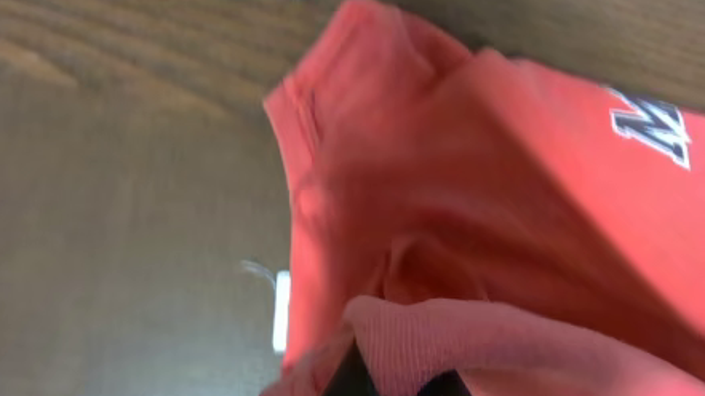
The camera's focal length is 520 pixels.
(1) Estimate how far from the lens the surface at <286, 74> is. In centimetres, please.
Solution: 25.6 centimetres
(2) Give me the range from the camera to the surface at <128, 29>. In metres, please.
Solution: 0.256 metres
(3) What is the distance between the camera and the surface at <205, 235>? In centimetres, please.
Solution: 24.2 centimetres
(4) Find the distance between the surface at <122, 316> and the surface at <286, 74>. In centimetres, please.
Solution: 13.2 centimetres
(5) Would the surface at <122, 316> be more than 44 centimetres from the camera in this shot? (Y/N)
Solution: N
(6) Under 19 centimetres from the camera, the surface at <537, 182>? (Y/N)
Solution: N
